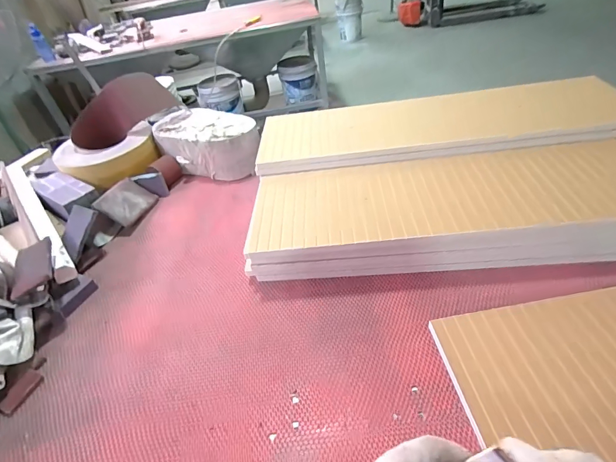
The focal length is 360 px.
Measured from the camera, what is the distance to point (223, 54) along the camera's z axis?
2.324 meters

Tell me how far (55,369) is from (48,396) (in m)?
0.043

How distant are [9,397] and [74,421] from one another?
11.8 cm

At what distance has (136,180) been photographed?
87.8 cm

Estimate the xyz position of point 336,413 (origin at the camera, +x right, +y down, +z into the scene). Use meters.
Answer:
(0.036, 0.237, 0.474)

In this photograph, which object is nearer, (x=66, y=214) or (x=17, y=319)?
(x=17, y=319)

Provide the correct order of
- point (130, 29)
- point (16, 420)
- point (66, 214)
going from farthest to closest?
point (130, 29)
point (66, 214)
point (16, 420)

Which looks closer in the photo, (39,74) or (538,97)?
(538,97)

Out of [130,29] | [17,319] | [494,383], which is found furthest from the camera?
[130,29]

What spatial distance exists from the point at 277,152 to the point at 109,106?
18.53 inches

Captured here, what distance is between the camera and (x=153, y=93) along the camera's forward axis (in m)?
0.957

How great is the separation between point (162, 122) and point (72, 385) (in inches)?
26.21

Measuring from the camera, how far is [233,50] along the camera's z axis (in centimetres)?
231.5

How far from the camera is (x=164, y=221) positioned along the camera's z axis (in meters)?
0.804

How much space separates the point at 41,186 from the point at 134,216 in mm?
238

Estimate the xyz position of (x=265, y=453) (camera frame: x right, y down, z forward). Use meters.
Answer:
(-0.052, 0.273, 0.449)

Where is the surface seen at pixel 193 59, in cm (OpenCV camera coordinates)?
(-72.8, -108.5, 231.1)

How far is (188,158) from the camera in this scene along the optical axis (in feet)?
3.014

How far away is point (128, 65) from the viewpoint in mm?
1966

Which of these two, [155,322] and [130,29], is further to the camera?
[130,29]

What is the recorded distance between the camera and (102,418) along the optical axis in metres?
0.519

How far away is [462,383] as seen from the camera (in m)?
0.460

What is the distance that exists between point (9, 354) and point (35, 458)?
6.33 inches
